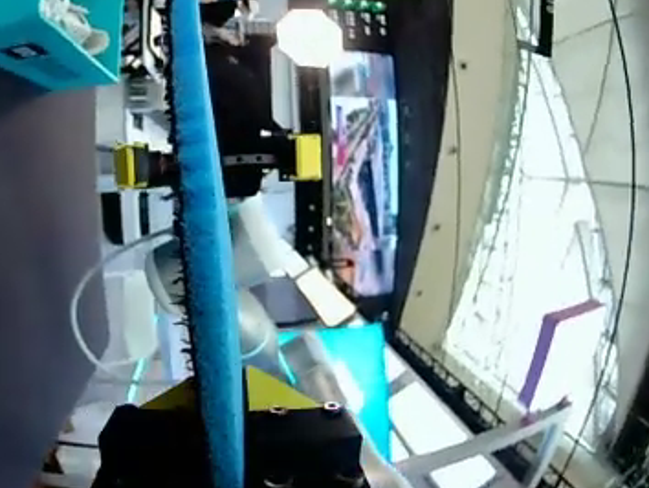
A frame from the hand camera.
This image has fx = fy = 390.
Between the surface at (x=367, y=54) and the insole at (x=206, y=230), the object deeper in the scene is the surface at (x=367, y=54).
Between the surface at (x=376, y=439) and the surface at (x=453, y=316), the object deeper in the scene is the surface at (x=453, y=316).
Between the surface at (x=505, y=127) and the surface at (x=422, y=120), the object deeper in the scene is the surface at (x=422, y=120).
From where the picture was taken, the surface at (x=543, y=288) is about 4.34m away.
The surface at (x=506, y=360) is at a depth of 4.62m.
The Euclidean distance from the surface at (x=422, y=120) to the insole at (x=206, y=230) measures 6.51m.
